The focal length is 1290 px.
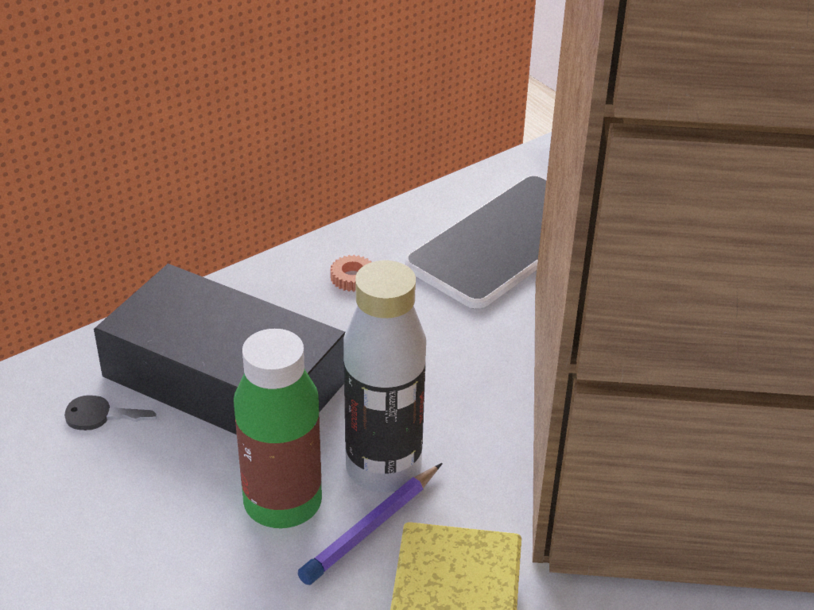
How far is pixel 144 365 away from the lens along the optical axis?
2.452ft

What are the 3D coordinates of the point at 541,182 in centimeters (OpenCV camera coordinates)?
(9.7, -8.8, 92.9)

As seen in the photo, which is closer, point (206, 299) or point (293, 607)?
point (293, 607)

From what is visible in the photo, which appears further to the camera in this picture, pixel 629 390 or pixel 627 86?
pixel 629 390

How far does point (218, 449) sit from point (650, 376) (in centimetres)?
27.5

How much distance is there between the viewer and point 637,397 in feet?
1.902

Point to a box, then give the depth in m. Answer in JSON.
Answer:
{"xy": [203, 344], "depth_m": 0.742}

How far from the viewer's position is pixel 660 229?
51.8 cm

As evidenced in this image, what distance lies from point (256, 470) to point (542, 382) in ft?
0.523

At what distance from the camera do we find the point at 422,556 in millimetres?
627

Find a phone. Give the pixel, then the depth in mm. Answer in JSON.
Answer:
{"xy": [486, 247], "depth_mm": 869}

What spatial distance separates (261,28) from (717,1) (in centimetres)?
83.0

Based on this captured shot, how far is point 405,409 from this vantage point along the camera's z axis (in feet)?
2.212

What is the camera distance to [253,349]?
63.5cm

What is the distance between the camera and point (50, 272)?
123.2 cm

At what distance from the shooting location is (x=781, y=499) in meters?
0.613

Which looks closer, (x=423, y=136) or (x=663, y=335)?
(x=663, y=335)

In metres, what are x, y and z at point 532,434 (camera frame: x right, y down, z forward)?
(0.073, 0.075, 0.747)

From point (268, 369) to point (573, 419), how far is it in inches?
5.86
